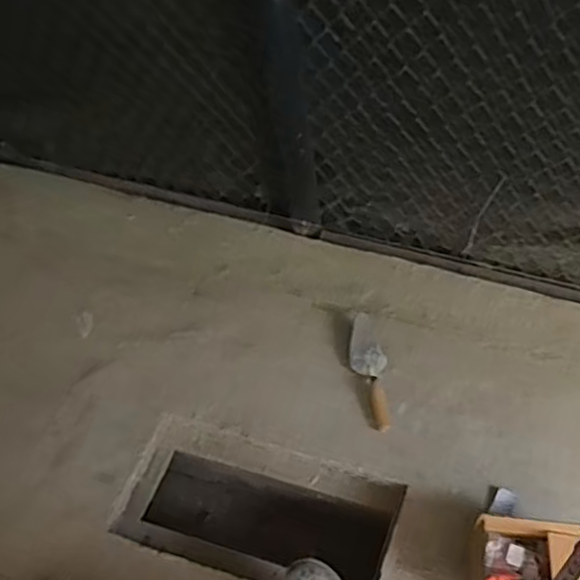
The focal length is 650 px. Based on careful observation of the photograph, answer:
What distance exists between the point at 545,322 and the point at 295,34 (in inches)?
36.10

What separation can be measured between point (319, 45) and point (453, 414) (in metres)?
0.889

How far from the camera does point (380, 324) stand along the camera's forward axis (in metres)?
1.713

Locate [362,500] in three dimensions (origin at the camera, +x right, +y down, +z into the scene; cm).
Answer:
(17.6, 51.6, 152.6)

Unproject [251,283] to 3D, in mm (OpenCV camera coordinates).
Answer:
(-101, -9, 1843)

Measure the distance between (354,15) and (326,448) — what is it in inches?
37.79

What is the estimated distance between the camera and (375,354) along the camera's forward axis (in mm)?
1632

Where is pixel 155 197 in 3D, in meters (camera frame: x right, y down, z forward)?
(-0.404, -0.270, 2.118)

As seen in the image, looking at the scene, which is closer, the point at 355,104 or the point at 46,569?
the point at 46,569

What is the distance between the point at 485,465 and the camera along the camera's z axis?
142.6cm

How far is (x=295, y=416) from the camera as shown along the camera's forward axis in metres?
1.592

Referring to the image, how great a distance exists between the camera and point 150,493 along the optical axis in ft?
5.239

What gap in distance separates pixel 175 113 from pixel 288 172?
36.3 centimetres

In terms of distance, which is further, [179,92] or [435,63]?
[179,92]

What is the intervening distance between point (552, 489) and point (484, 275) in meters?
0.664

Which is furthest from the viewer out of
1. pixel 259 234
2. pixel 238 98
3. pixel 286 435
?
pixel 259 234

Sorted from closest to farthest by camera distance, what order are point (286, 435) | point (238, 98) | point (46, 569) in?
point (46, 569)
point (286, 435)
point (238, 98)

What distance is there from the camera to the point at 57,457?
1612mm

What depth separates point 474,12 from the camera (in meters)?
1.298

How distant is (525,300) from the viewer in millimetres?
1683

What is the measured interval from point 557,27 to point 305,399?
964 millimetres

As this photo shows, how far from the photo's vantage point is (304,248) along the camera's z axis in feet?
6.101

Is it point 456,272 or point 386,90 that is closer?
point 386,90
